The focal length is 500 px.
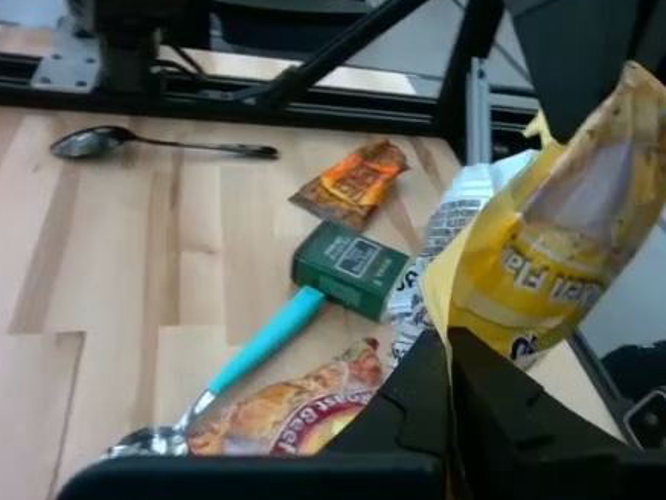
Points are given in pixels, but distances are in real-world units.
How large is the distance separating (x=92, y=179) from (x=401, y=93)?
1.382ft

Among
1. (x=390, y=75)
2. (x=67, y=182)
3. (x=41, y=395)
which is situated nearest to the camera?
(x=41, y=395)

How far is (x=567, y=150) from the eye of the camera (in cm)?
10.6

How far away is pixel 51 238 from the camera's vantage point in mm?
401

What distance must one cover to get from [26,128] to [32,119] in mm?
16

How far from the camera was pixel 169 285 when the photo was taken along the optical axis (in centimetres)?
38.3

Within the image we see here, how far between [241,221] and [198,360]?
146mm

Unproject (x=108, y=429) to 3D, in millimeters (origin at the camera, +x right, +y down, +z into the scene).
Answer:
(-127, 103, 298)

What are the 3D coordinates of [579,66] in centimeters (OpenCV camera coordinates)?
(5.5, -4.1, 10.4)

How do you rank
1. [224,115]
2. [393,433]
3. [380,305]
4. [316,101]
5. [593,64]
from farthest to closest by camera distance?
1. [316,101]
2. [224,115]
3. [380,305]
4. [593,64]
5. [393,433]

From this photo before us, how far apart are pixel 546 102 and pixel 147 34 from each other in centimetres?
49.5

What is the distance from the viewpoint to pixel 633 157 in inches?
4.13

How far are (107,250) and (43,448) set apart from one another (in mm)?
157

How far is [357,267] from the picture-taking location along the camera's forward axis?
380mm

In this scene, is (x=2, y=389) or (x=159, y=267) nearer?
(x=2, y=389)

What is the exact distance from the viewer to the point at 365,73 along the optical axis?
2.390 feet

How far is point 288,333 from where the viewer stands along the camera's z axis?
0.35 metres

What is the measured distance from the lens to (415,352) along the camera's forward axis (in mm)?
89

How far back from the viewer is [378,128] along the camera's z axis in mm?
603

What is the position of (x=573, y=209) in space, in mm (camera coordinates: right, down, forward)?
(55, -9, 107)

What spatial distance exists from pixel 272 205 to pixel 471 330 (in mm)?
379

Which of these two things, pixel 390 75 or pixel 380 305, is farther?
pixel 390 75

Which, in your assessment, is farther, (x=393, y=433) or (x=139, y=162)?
(x=139, y=162)
